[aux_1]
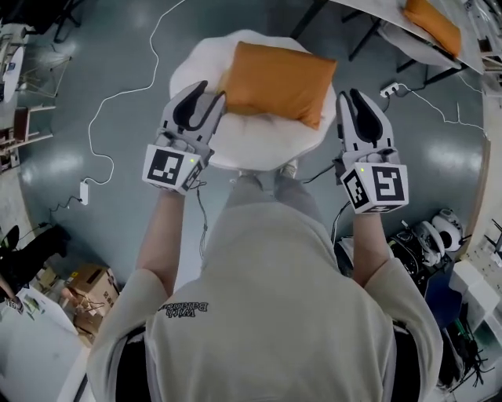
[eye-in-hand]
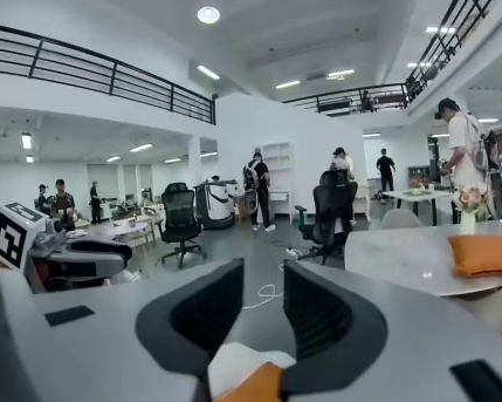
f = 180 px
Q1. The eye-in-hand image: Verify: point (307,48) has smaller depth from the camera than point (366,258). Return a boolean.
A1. False

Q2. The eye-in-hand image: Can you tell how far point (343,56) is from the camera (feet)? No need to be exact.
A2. 17

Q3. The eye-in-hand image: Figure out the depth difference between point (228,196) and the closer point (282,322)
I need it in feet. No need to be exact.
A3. 10

